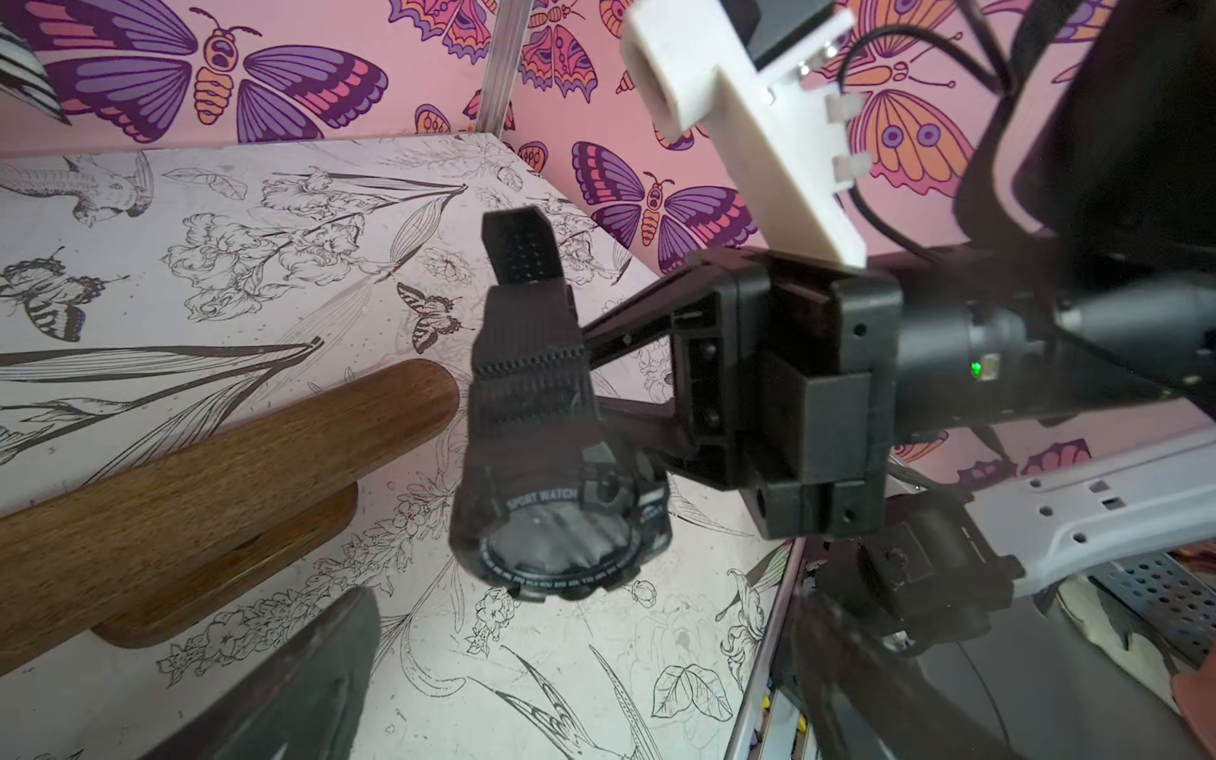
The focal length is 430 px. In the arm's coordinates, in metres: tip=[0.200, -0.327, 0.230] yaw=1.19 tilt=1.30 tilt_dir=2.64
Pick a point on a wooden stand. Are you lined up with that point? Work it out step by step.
Wooden stand: pixel (95, 550)
Where the gripper would land if lowered straight down: (437, 754)
Gap right in the image ≈ -0.159 m
Gap up in the image ≈ 0.044 m
Image right, in the arm's axes = (cos(yaw), sin(yaw)) = (cos(1.19), sin(1.19)) = (0.372, 0.928)
Image up, in the arm's axes = (-sin(yaw), cos(yaw)) = (-0.928, 0.372)
Move = gap right · image right + gap up · image up = -0.159 · (0.372, 0.928) + 0.044 · (-0.928, 0.372) = (-0.100, -0.131) m
Goal = tip + move = (0.200, -0.327) + (-0.100, -0.131) = (0.100, -0.458) m
Length of the move = √((-0.100)² + (-0.131)²) = 0.165 m
Lined up (within 0.02 m)? 0.165 ≥ 0.02, so no
